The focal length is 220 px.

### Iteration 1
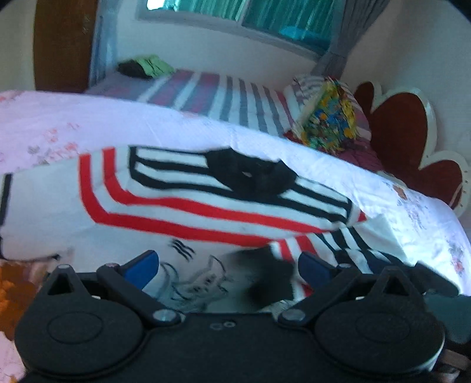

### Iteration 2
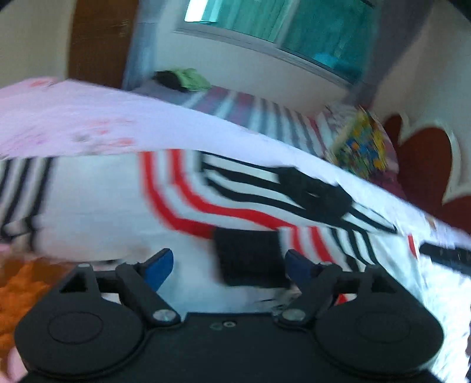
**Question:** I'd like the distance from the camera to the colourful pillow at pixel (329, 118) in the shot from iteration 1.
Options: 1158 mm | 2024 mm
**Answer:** 1158 mm

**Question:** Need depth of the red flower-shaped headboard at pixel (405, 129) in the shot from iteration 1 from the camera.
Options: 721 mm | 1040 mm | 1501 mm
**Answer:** 1040 mm

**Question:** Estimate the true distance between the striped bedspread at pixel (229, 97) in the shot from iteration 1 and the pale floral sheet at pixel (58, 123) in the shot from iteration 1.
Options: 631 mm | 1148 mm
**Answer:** 1148 mm

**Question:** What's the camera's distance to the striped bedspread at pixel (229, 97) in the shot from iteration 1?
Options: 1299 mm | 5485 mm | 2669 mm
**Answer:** 1299 mm

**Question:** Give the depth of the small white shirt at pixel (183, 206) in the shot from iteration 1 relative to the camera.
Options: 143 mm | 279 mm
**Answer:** 279 mm

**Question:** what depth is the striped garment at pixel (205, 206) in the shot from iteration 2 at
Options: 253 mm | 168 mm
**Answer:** 253 mm

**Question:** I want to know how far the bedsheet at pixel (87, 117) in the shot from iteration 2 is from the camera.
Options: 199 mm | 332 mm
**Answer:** 332 mm

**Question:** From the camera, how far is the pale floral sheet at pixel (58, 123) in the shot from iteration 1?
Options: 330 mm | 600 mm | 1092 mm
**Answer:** 330 mm

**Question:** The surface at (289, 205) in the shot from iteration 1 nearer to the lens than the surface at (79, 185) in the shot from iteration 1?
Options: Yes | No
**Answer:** No

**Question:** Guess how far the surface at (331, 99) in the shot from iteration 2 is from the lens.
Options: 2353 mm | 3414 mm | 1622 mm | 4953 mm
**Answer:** 1622 mm

